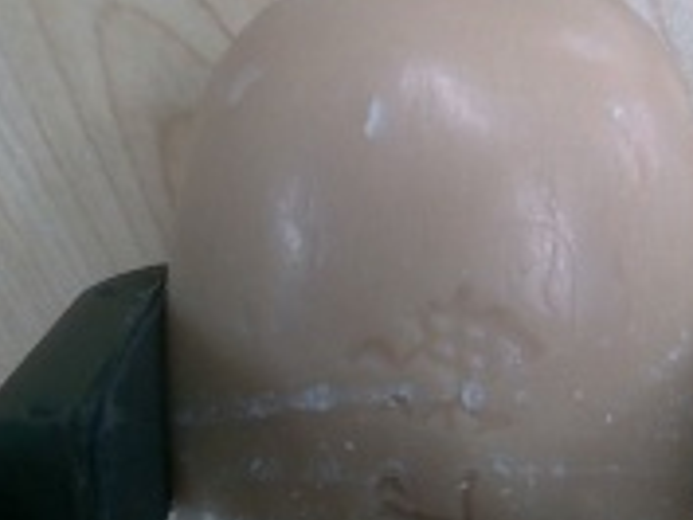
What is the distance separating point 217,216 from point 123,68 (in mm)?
36

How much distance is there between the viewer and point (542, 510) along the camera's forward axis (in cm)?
7.5

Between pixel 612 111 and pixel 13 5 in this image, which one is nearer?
pixel 612 111

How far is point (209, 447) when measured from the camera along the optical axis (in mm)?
83

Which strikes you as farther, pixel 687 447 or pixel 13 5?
pixel 13 5

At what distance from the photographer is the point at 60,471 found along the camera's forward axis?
0.067 meters

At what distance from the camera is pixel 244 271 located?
0.078 m

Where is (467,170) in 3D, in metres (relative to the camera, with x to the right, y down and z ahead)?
(0.010, -0.008, 0.073)

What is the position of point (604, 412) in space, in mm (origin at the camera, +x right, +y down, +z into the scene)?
(23, 14, 75)

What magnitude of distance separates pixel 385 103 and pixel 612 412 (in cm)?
3.4

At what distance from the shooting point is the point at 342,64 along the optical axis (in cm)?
7.6

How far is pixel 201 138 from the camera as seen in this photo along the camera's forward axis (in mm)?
83

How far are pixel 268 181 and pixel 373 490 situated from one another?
30mm

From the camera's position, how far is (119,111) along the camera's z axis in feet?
0.351

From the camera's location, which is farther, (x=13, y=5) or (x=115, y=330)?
(x=13, y=5)

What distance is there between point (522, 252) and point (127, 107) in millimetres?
57

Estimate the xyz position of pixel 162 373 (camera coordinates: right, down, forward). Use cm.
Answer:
(-1.9, 1.2, 8.7)

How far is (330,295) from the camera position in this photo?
0.076 meters

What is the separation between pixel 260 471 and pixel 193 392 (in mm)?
11

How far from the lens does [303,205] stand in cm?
7.6
